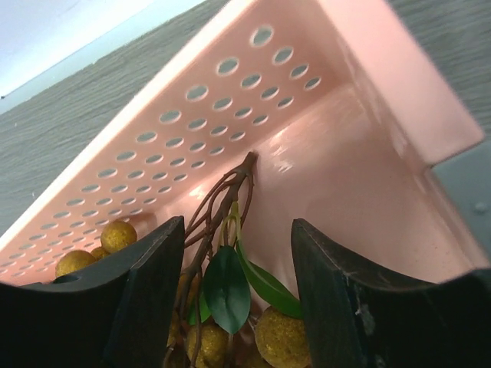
Question: Sweeping your eyes across the image from left to right, which do you reach first, the yellow fruit located at (118, 234) or the green leaf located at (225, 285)?
Answer: the yellow fruit

Question: A sideways reach starts at the yellow fruit located at (118, 234) and ends at the green leaf. Which image direction is that, right or left?
Answer: right

Question: Imagine arms parked at each side of the frame. Which arm, right or left, would need to stretch less to reach the pink basket located at (323, 88)?
Answer: right

Question: Suppose the pink basket located at (323, 88) gets flicked horizontally so it crosses the whole picture before leaving. Does it go left or right?
Answer: left

